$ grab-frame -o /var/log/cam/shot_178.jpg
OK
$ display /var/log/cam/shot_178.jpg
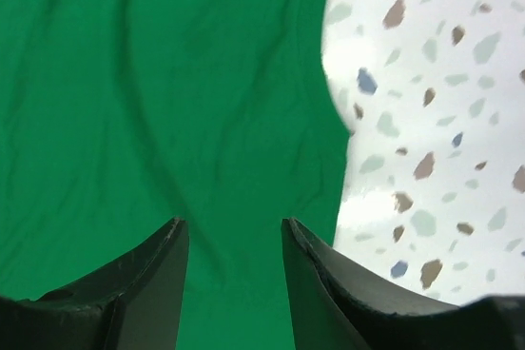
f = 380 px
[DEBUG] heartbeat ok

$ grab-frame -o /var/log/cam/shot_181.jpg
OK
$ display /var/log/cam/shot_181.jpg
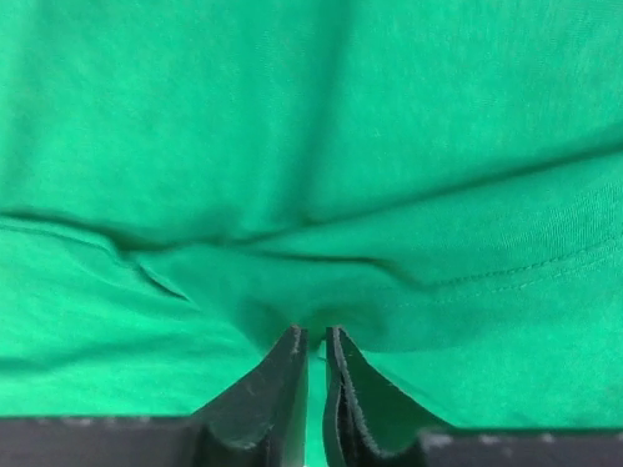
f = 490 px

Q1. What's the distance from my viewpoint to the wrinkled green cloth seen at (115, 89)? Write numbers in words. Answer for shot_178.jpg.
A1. three hundred six millimetres

